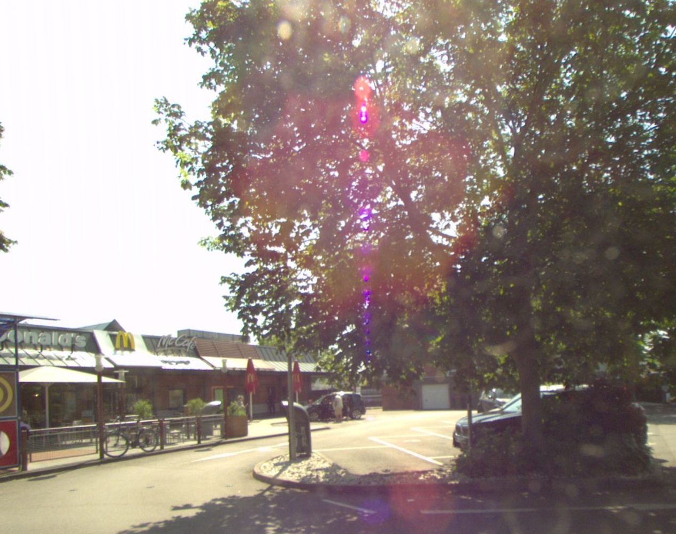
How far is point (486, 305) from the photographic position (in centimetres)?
1148

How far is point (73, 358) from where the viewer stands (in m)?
23.4

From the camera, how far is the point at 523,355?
9.10m

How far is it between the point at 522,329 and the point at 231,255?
203 inches

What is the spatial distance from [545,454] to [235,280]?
675 centimetres

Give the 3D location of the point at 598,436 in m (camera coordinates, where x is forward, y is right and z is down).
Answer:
(8.56, 5.02, 3.19)

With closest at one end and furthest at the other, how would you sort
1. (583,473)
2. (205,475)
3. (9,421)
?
1. (583,473)
2. (205,475)
3. (9,421)

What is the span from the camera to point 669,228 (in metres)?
6.69

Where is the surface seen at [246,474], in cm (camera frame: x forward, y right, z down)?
(1098, -217, 488)

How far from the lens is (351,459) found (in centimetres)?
1250

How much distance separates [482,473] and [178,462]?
889 cm

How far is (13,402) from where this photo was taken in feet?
40.1

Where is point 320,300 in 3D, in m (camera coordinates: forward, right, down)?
(10.19, -0.33, 0.71)

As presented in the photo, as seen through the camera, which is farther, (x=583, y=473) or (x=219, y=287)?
(x=219, y=287)

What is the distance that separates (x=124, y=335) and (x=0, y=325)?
14364mm

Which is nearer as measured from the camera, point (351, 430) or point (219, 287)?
point (219, 287)

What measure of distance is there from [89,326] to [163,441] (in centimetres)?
1402

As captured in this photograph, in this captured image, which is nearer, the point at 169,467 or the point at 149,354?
the point at 169,467

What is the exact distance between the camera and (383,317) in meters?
9.27

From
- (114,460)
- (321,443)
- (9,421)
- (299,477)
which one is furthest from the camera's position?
(321,443)

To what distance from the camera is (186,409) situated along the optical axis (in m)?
25.5

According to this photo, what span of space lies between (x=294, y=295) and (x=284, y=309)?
0.38 metres

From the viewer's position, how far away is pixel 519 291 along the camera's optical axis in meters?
8.83
